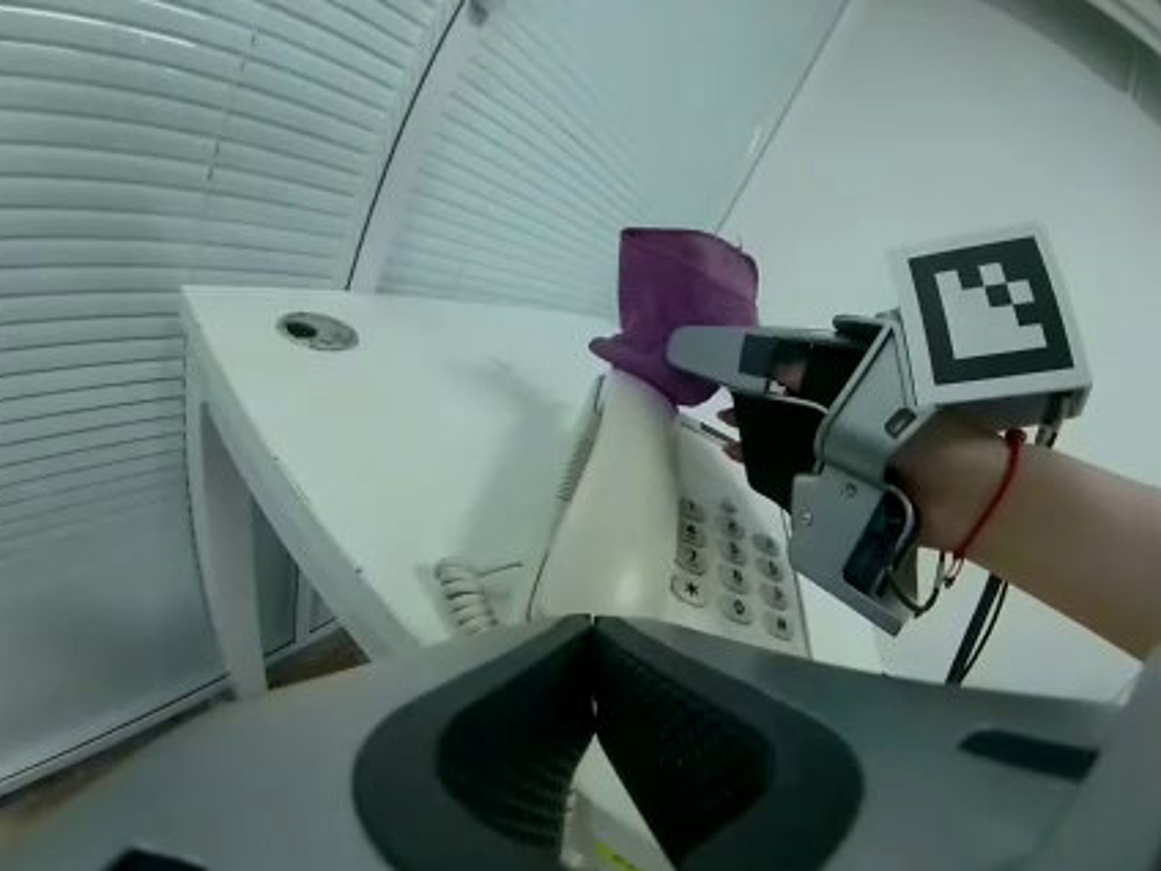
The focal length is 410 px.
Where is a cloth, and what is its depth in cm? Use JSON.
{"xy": [677, 288], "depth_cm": 23.2}
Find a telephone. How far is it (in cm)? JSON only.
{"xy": [636, 510], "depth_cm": 17.9}
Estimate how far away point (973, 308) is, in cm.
10.6
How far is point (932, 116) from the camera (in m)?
0.922
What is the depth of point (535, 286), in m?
0.707
